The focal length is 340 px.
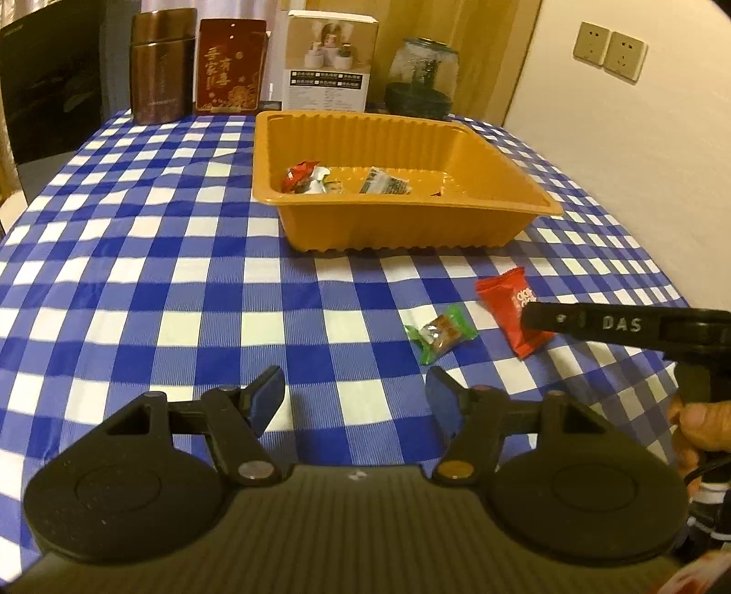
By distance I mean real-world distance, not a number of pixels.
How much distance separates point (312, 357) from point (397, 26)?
2.113 ft

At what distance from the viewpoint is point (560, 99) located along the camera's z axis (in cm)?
54.7

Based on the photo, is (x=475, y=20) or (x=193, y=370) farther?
(x=475, y=20)

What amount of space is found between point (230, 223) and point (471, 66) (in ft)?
2.145

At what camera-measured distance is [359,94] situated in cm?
48.2

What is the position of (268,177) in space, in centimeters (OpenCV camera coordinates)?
(-6.3, -8.0, 23.1)

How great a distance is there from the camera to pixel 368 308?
24.5cm

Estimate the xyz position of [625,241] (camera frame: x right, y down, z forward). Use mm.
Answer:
(439, -76, 423)

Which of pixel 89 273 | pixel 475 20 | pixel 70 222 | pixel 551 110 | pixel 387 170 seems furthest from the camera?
pixel 551 110

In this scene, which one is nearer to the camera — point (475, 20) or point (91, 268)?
point (91, 268)

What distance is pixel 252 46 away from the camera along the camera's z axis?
0.415 m

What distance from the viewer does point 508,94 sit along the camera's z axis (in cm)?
67.3

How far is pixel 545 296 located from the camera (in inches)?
11.25

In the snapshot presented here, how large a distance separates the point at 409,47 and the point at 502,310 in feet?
1.628

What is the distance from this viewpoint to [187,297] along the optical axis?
0.718ft

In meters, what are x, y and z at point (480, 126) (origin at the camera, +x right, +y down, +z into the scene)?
(0.285, -0.373, 0.685)

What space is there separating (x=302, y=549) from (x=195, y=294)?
0.213m

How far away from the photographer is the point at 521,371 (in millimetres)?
220

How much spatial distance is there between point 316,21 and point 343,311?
0.433 meters

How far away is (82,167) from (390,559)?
1.665 feet

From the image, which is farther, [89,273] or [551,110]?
[551,110]

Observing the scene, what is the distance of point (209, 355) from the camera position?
191 millimetres

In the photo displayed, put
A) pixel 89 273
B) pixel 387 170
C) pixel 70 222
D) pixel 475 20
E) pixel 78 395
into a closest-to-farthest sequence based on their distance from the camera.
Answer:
pixel 78 395
pixel 89 273
pixel 70 222
pixel 387 170
pixel 475 20
